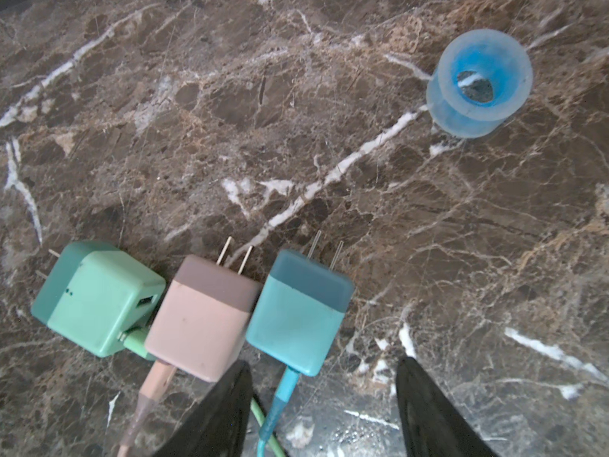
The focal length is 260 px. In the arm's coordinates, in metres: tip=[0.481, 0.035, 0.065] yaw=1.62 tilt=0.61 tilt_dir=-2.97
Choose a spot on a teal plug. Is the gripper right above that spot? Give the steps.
Teal plug: pixel (100, 294)
Where the gripper would land: (327, 349)
Error right in the picture ≈ -0.113 m
Error up in the picture ≈ 0.024 m
Picture right, in the arm's axes = (cos(yaw), sin(yaw)) = (cos(1.62), sin(1.62)) = (-0.049, 0.999)
Picture up, in the arm's axes = (-sin(yaw), cos(yaw)) = (-0.999, -0.049)
Move = error right × picture right + error up × picture up = -0.113 × (-0.049, 0.999) + 0.024 × (-0.999, -0.049) = (-0.018, -0.114) m
Target = tip + move = (0.481, 0.035) + (-0.018, -0.114) = (0.463, -0.079) m
Distance to move = √((-0.018)² + (-0.114)²) = 0.115 m
Lined up (within 0.02 m)? 0.115 ≥ 0.02, so no
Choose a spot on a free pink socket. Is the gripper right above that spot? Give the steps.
Free pink socket: pixel (201, 319)
Where the gripper would land: (327, 349)
Error right in the picture ≈ -0.059 m
Error up in the picture ≈ 0.013 m
Picture right, in the arm's axes = (cos(yaw), sin(yaw)) = (cos(1.62), sin(1.62)) = (-0.049, 0.999)
Picture up, in the arm's axes = (-sin(yaw), cos(yaw)) = (-0.999, -0.049)
Move = error right × picture right + error up × picture up = -0.059 × (-0.049, 0.999) + 0.013 × (-0.999, -0.049) = (-0.010, -0.060) m
Target = tip + move = (0.481, 0.035) + (-0.010, -0.060) = (0.471, -0.025) m
Distance to move = √((-0.010)² + (-0.060)²) = 0.061 m
Lined up (within 0.02 m)? 0.061 ≥ 0.02, so no
